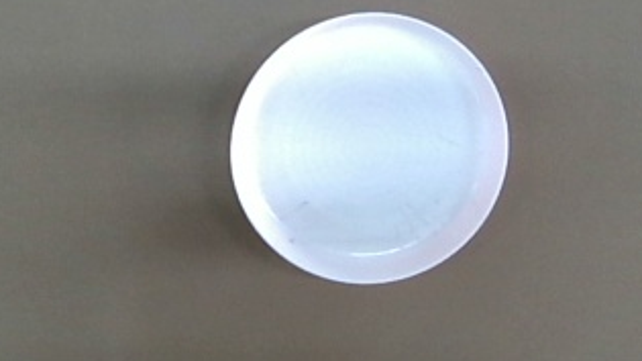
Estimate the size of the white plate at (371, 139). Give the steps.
Real span ≈ 18.5 cm
Edge pixels: (231, 147), (506, 147)
Apparent span = 506 - 231 = 275 px
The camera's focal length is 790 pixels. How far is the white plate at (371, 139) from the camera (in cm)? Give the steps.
Distance from the camera = focal length * real span / apparent span = 790 * 18.5 / 275 = 53.1 cm
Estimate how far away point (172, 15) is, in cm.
52.1
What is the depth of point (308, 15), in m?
0.52
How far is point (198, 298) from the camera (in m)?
0.56
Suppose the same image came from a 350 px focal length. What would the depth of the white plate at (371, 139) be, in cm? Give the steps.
Distance from the camera = focal length * real span / apparent span = 350 * 18.5 / 275 = 23.5 cm
